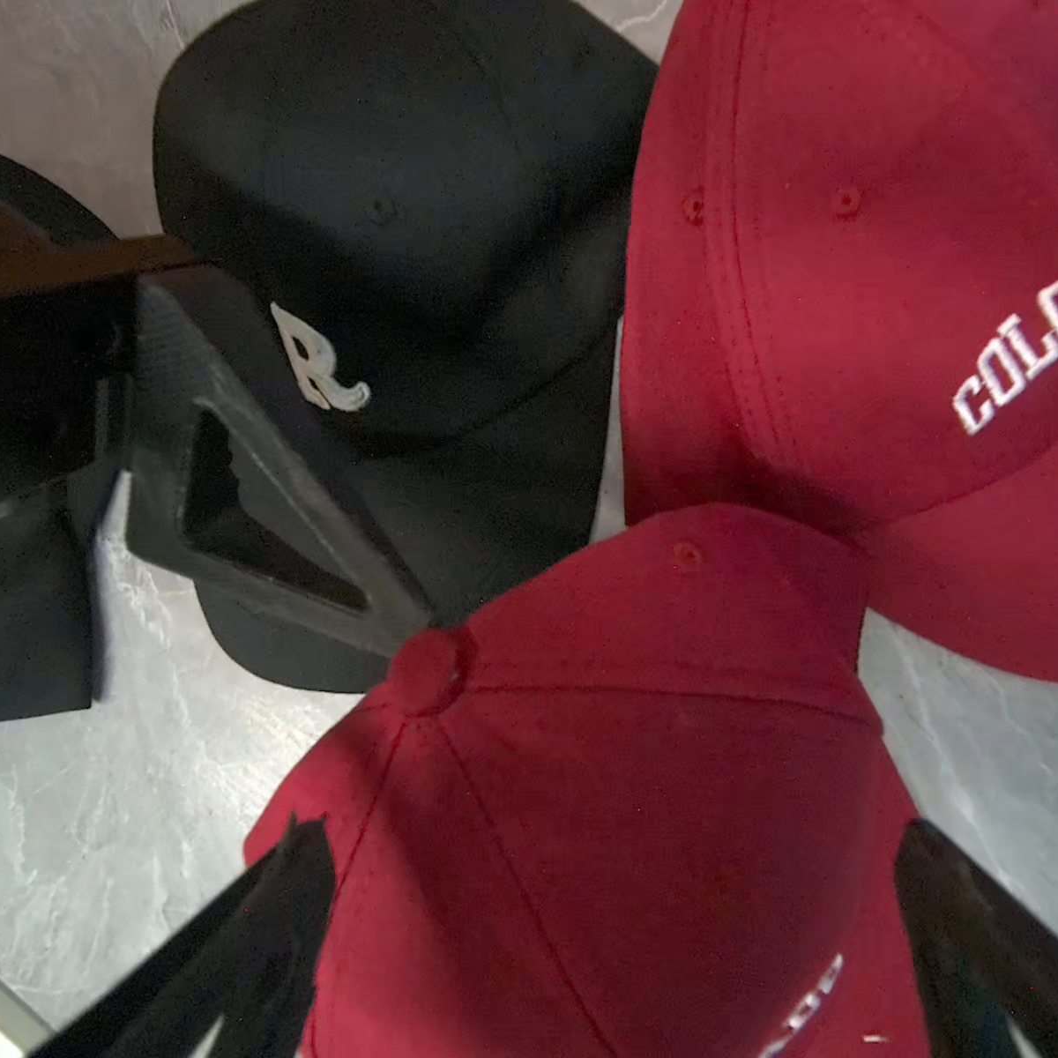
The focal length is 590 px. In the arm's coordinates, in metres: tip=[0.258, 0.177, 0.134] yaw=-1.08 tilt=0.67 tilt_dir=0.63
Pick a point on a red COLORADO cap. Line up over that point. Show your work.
Red COLORADO cap: pixel (610, 799)
Spot straight below the gripper: (622, 838)
Gap right in the picture ≈ -0.002 m
Gap up in the picture ≈ 0.005 m
Picture right, in the arm's axes = (cos(yaw), sin(yaw)) = (cos(-1.08), sin(-1.08)) = (0.471, -0.882)
Picture up, in the arm's axes = (-sin(yaw), cos(yaw)) = (0.882, 0.471)
Move = gap right × picture right + gap up × picture up = -0.002 × (0.471, -0.882) + 0.005 × (0.882, 0.471) = (0.003, 0.004) m
New position = tip + move = (0.258, 0.177) + (0.003, 0.004) = (0.261, 0.181) m
Length of the move = √(0.003² + 0.004²) = 0.005 m
Lined up to begin with (within 0.02 m)? 0.005 < 0.02, so yes
